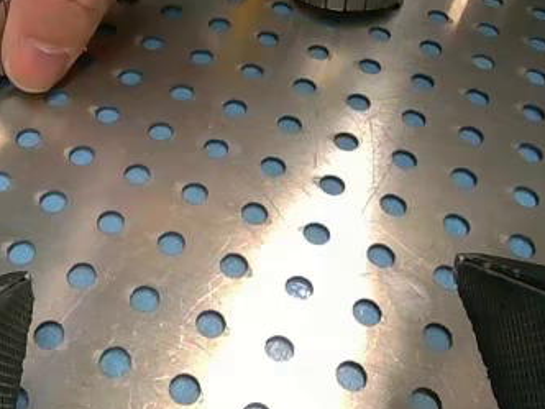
Q: Given 6.5 cm, is the point at (212, 220) nearer the camera than that? Return a boolean.
A: False
Q: Depth to the point at (150, 161), please. I need it in cm.
A: Its depth is about 16.6 cm.
Q: Looking at this photo, what's the depth of the point at (204, 12), in cm?
A: Close to 20.2 cm.
Q: is the camera less than 10 cm away from the point at (242, 174)
Return a boolean.
A: False
Q: Where along the depth axis is the point at (4, 242), counting from the camera, in cm?
A: Close to 14.8 cm.
Q: Could you check if the point at (225, 311) is closer to the camera than 20 cm? Return a boolean.
A: True
